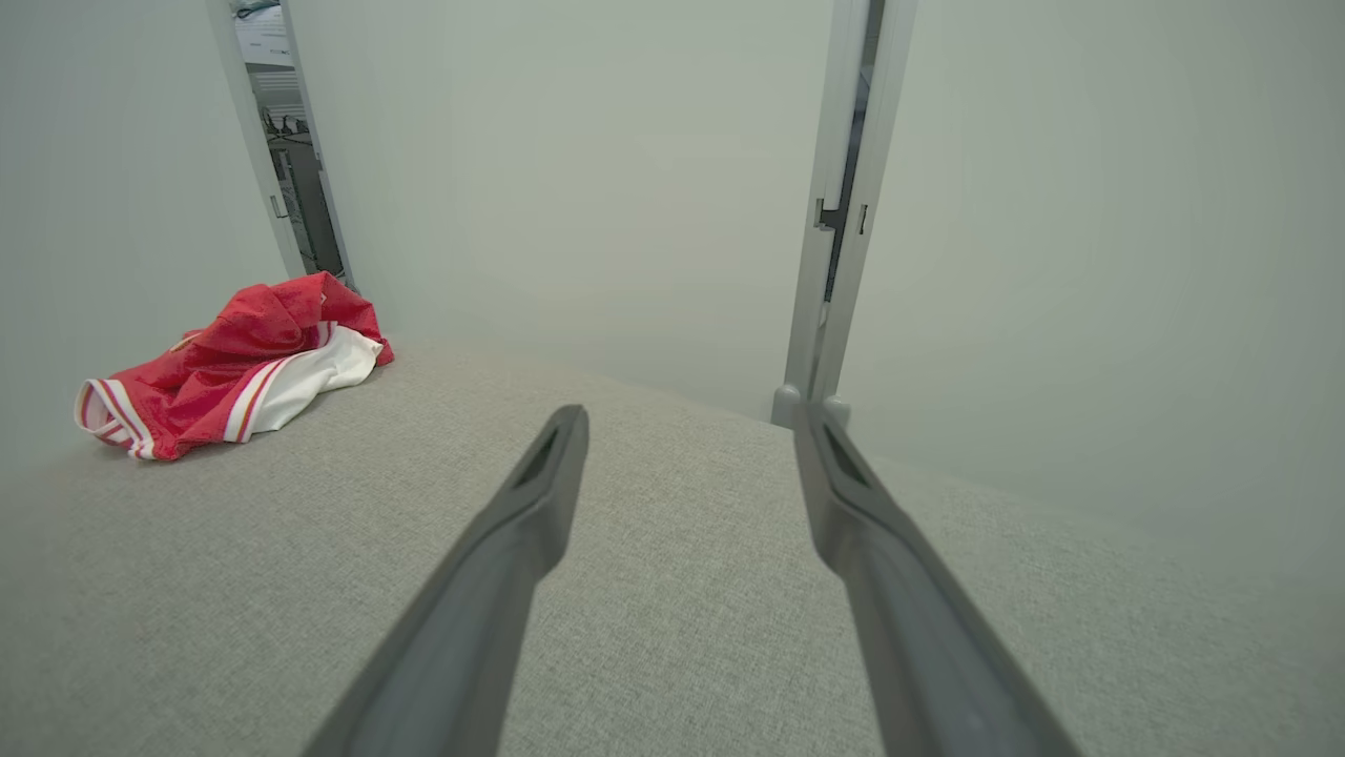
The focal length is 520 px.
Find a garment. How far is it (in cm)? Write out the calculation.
Pixel: (291, 345)
Endpoints: (204, 329), (261, 431)
Apparent size = √((261 - 204)² + (431 - 329)²) = 117 px
Real size ≈ 9.1 cm
Depth = focal length · real size / apparent size = 520 · 9.1 / 117 = 40.4 cm
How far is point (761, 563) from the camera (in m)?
0.289
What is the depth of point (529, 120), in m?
0.768
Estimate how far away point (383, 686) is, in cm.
5.4
